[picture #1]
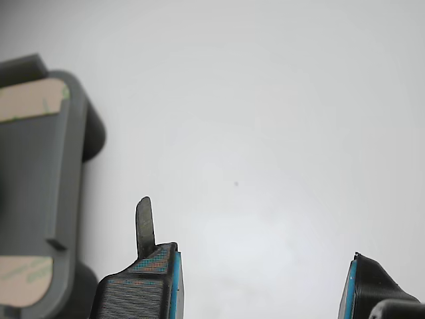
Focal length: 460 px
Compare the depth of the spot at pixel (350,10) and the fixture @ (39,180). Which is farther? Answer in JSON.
{"answer": "spot at pixel (350,10)"}
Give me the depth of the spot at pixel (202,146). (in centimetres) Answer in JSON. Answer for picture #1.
{"answer_cm": 32.2}
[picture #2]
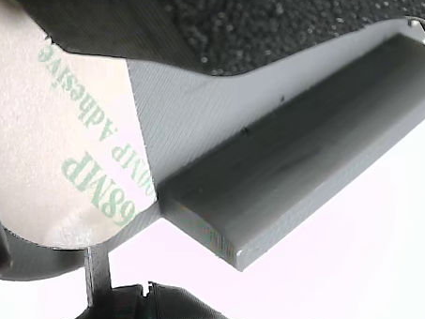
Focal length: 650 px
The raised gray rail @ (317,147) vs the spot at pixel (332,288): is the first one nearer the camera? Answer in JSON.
{"answer": true}
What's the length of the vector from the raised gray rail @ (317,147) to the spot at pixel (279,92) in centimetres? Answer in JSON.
{"answer_cm": 1.6}
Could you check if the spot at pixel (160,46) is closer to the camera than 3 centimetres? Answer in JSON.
{"answer": false}
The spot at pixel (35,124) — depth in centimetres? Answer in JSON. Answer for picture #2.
{"answer_cm": 9.5}
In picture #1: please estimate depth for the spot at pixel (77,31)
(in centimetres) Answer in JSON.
{"answer_cm": 38.7}
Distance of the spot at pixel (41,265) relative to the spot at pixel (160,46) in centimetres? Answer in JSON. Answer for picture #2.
{"answer_cm": 5.6}
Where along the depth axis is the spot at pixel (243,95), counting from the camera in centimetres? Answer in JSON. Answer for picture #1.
{"answer_cm": 33.7}
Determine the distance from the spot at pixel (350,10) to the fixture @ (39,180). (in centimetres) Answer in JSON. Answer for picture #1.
{"answer_cm": 29.2}
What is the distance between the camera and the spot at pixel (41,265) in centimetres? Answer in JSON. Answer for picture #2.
{"answer_cm": 10.8}
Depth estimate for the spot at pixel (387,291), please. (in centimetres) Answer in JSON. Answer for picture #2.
{"answer_cm": 44.2}
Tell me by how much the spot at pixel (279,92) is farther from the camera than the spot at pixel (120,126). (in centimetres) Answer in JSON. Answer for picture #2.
{"answer_cm": 3.1}
